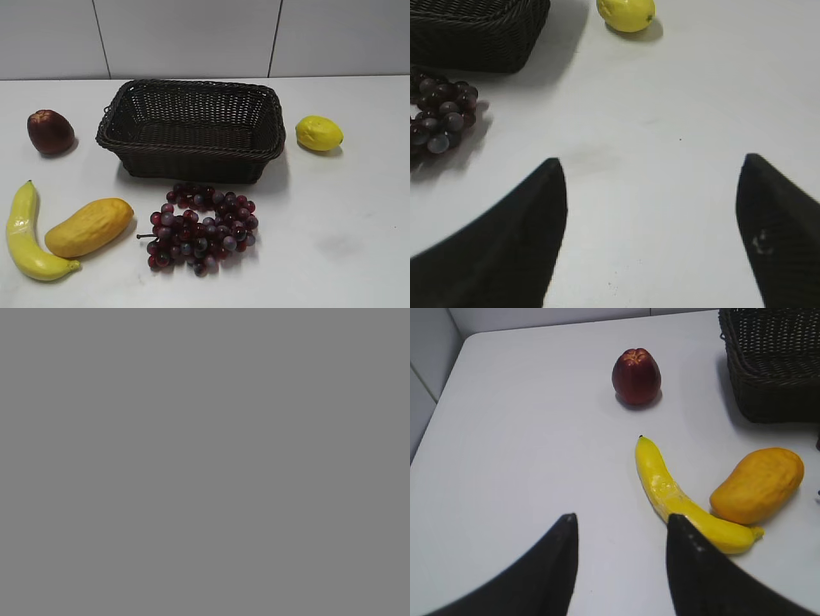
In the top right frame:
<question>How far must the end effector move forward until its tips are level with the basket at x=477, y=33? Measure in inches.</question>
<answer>12.1 in</answer>
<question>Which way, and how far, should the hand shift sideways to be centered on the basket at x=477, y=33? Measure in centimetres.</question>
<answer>left: 18.0 cm</answer>
